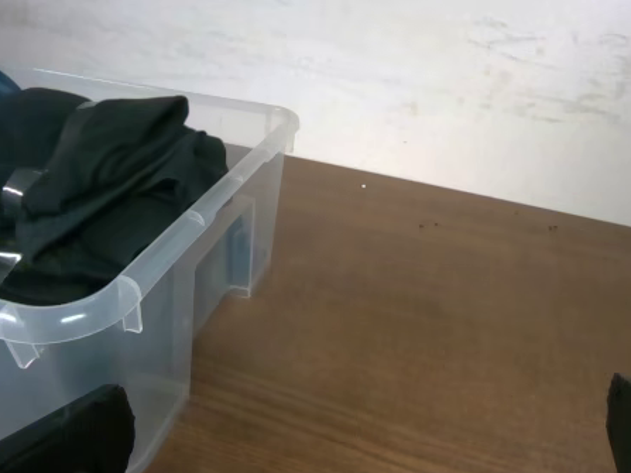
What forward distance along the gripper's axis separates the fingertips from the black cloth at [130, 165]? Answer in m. 0.160 meters.
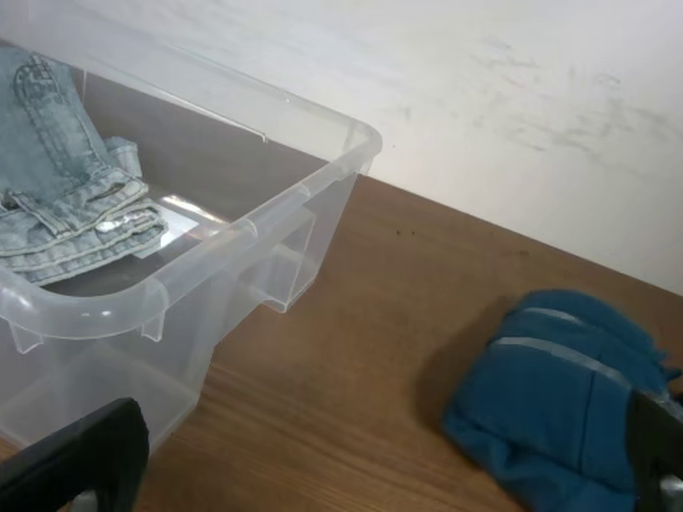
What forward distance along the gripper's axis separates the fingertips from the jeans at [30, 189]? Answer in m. 0.248 meters.
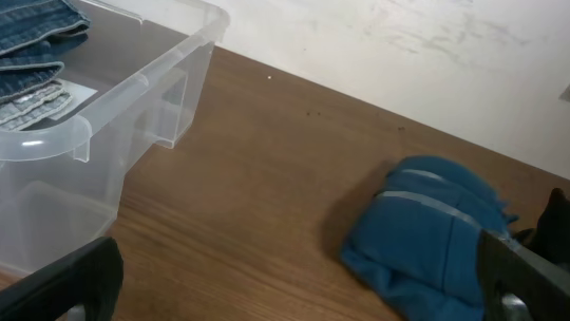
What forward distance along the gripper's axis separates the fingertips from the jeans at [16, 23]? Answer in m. 0.246 meters.
